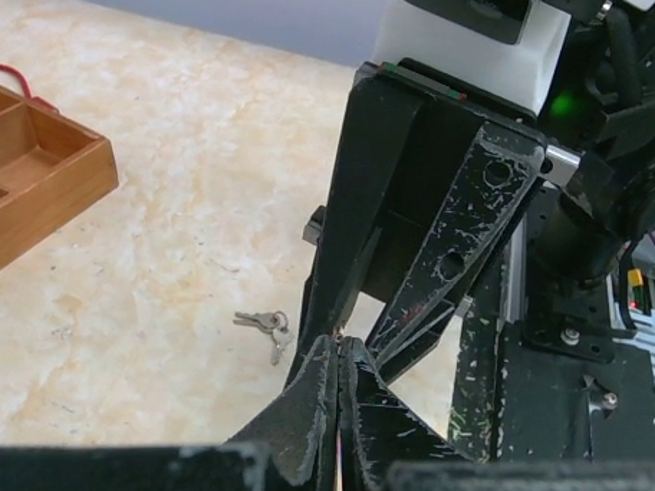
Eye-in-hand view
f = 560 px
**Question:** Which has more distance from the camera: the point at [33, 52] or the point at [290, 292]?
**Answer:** The point at [33, 52]

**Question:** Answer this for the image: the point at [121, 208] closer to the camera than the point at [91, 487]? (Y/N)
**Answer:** N

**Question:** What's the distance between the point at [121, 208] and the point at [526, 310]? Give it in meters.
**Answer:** 0.337 m

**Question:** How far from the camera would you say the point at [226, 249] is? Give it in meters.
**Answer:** 0.450 m

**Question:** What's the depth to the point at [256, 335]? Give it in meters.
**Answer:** 0.395 m

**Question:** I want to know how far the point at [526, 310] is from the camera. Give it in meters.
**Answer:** 0.432 m

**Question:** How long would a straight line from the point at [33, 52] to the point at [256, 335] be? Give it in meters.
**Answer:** 0.444 m

